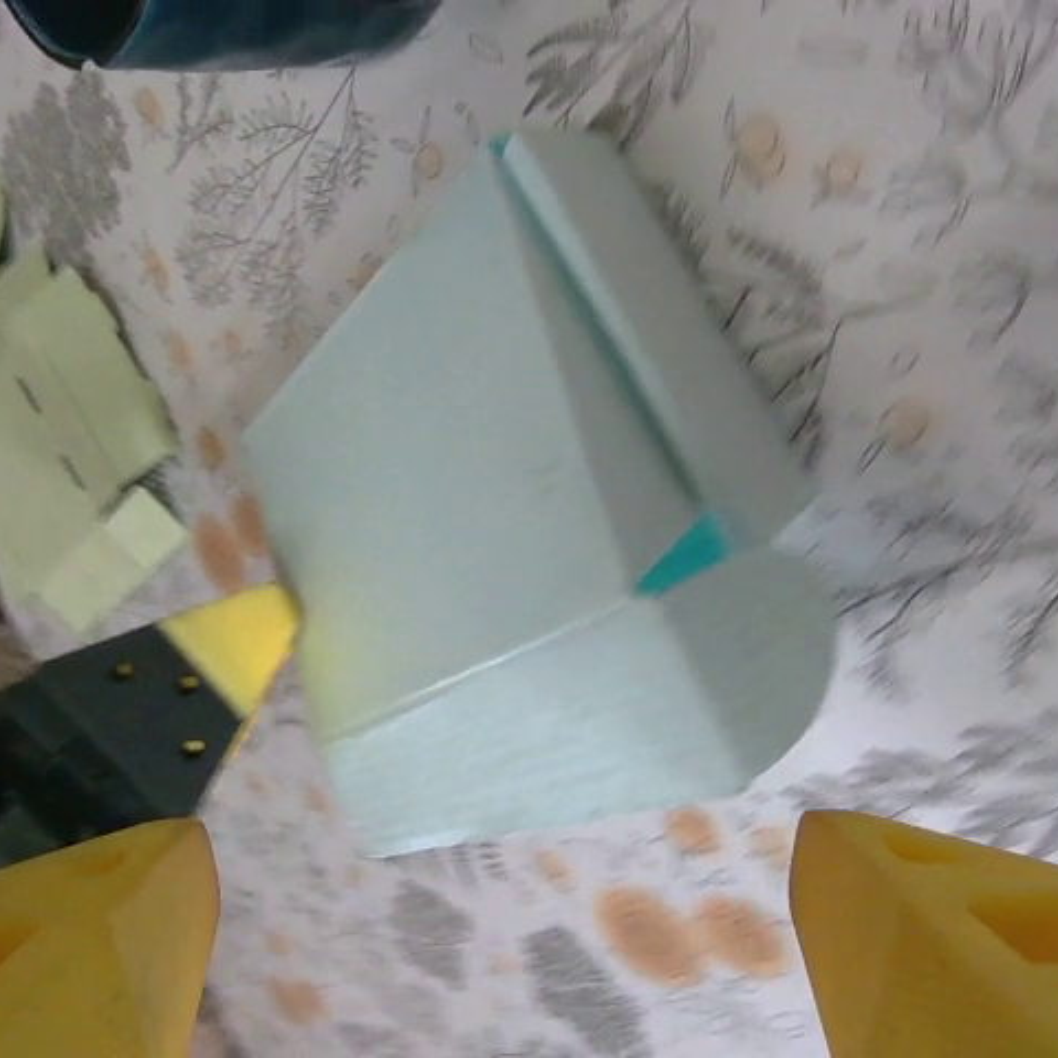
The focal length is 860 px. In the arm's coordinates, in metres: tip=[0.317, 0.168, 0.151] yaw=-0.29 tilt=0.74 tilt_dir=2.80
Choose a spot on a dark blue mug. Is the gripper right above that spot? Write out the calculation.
Dark blue mug: at (190, 42)
Where the gripper would land: (927, 498)
Offset right in the picture ≈ -0.147 m
Offset up in the picture ≈ 0.096 m
Picture right, in the arm's axes = (cos(yaw), sin(yaw)) = (cos(-0.29), sin(-0.29)) = (0.958, -0.286)
Picture up, in the arm's axes = (-sin(yaw), cos(yaw)) = (0.286, 0.958)
Move = offset right * picture right + offset up * picture up = -0.147 * (0.958, -0.286) + 0.096 * (0.286, 0.958) = (-0.113, 0.134) m
Goal = tip + move = (0.317, 0.168) + (-0.113, 0.134) = (0.204, 0.302) m
Length of the move = sqrt((-0.113)^2 + 0.134^2) = 0.175 m
Lined up (within 0.02 m)? 0.175 >= 0.02, so no
